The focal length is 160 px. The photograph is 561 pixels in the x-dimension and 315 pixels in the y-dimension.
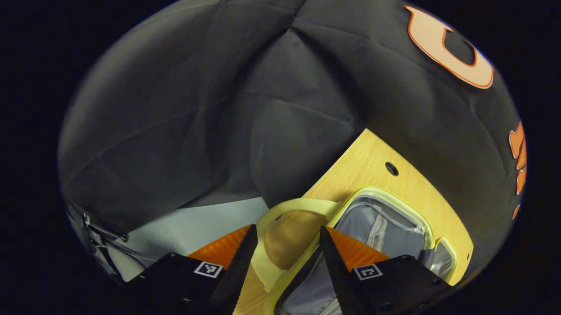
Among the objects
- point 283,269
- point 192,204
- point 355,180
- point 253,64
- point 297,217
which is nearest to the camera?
point 283,269

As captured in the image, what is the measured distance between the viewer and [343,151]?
25.09 inches

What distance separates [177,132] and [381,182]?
2.015 ft

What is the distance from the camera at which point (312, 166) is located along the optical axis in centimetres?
70.9

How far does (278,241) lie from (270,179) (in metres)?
0.623

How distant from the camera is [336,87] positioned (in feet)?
1.600

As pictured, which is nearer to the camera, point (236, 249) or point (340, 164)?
point (236, 249)

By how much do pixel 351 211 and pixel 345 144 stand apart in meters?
0.466

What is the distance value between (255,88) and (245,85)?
37 millimetres

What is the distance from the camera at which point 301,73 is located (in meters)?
0.481

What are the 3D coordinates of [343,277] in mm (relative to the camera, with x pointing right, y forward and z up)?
(34, 59, -77)

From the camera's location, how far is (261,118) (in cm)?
58.6

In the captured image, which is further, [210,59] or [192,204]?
[192,204]

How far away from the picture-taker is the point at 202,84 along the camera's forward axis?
367 mm

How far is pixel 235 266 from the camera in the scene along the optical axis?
0.234ft

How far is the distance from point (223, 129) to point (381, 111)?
57.3 cm

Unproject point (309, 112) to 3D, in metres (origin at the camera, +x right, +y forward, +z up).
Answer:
(0.106, 0.565, 0.195)

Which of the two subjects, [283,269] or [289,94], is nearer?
[283,269]

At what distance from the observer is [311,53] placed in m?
0.432

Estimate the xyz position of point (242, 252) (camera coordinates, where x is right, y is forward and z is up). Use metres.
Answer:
(-0.029, 0.090, -0.076)

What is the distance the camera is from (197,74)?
0.331 metres

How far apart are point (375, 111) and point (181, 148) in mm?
695

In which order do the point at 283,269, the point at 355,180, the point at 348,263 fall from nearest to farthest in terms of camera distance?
the point at 348,263, the point at 283,269, the point at 355,180
